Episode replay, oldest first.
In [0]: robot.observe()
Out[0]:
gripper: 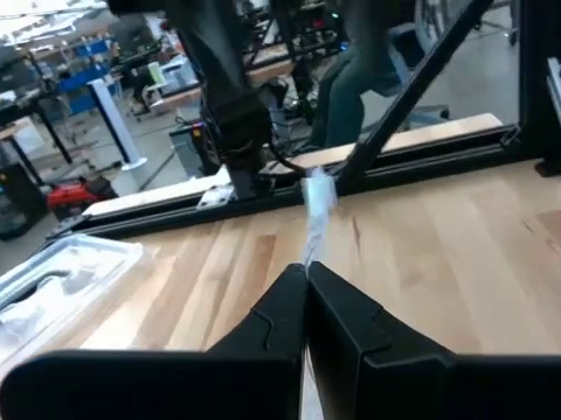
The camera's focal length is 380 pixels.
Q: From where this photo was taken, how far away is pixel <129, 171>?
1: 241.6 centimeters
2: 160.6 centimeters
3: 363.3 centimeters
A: 3: 363.3 centimeters
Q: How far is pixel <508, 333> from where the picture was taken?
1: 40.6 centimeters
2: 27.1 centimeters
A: 2: 27.1 centimeters
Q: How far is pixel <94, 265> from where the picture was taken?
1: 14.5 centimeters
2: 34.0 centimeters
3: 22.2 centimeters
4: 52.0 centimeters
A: 4: 52.0 centimeters
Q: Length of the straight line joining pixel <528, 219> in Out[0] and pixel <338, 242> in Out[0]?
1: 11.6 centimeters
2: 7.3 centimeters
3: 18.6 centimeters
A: 3: 18.6 centimeters
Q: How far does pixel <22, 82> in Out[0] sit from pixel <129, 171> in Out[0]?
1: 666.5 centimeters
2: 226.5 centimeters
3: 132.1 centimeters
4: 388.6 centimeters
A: 3: 132.1 centimeters
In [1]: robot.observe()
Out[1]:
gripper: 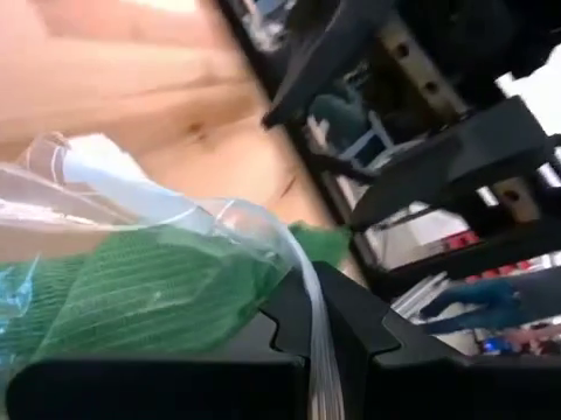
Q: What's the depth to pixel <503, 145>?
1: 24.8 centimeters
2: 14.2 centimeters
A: 2: 14.2 centimeters
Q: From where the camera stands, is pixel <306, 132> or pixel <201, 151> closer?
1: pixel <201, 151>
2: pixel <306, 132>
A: 1: pixel <201, 151>
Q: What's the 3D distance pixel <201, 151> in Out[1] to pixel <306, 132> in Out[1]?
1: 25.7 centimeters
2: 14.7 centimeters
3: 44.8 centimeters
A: 1: 25.7 centimeters
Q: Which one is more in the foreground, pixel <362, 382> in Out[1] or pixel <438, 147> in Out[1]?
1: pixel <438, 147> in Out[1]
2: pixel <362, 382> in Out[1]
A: 2: pixel <362, 382> in Out[1]
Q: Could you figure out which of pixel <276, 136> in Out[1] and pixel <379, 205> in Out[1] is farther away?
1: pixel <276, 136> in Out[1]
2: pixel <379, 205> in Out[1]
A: 1: pixel <276, 136> in Out[1]
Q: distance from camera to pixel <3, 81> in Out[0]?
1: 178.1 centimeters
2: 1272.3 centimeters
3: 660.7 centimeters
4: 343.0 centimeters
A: 4: 343.0 centimeters
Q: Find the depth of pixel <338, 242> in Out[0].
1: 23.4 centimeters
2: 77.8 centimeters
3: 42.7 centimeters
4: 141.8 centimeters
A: 3: 42.7 centimeters
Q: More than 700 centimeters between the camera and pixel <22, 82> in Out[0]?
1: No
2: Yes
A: 1: No
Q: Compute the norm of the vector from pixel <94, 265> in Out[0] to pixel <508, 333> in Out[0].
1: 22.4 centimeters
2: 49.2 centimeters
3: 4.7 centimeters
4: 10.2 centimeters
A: 2: 49.2 centimeters
